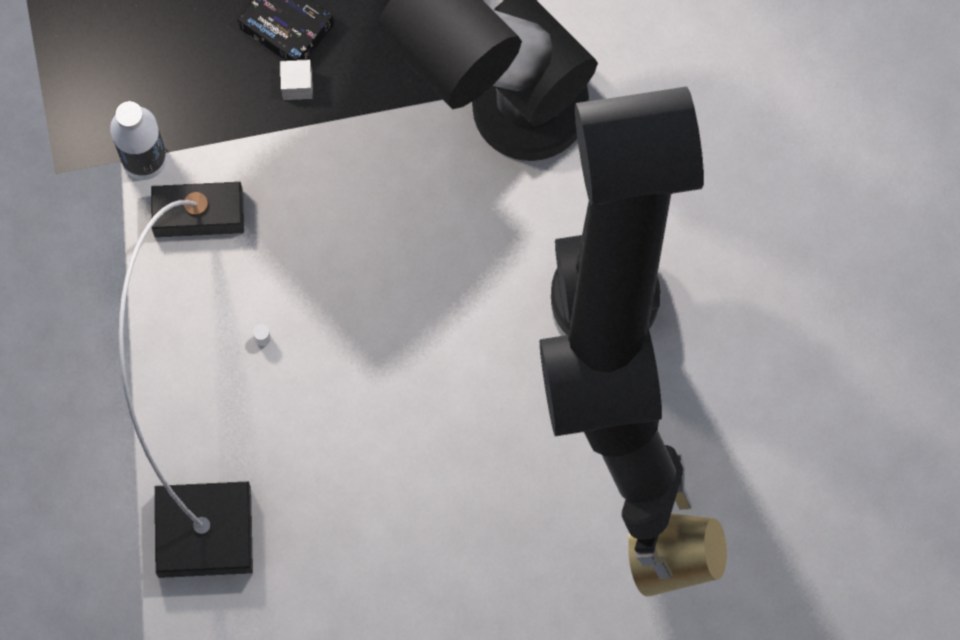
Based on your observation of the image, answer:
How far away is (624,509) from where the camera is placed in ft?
9.741

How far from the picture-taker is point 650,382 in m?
2.855

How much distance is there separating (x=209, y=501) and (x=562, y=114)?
0.621 meters

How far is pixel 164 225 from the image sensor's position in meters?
3.483

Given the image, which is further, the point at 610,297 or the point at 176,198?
the point at 176,198

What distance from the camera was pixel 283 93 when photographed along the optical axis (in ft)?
11.633

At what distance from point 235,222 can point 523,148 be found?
35.0cm

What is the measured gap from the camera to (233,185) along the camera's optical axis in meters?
3.497

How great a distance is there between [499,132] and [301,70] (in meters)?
0.249

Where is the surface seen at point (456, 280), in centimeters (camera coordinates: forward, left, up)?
(349.3, 2.8, 4.7)

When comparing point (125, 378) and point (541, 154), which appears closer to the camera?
point (125, 378)

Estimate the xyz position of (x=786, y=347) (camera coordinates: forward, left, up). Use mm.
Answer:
(3461, -358, -32)

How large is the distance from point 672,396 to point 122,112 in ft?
2.345

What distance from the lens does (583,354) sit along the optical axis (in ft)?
9.361

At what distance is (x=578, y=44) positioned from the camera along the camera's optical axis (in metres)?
3.386

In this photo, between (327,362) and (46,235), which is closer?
(327,362)

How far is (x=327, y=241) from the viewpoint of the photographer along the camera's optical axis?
11.516ft

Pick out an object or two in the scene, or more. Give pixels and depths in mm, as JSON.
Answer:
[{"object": "bottle", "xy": [138, 141], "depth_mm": 3434}, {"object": "cup", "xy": [683, 555], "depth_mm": 3008}]
